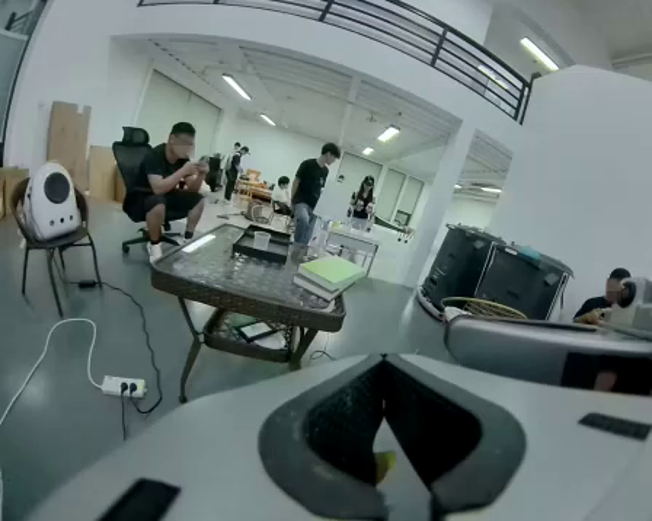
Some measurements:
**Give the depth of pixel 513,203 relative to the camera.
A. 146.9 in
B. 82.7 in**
B.

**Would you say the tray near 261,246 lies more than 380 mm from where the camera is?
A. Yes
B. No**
A.

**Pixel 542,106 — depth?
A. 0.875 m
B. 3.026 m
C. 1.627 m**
C.

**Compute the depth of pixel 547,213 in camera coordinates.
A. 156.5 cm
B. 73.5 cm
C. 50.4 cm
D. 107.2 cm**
A.

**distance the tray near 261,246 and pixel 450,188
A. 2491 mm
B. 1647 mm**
A.

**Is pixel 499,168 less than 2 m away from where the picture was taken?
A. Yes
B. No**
B.

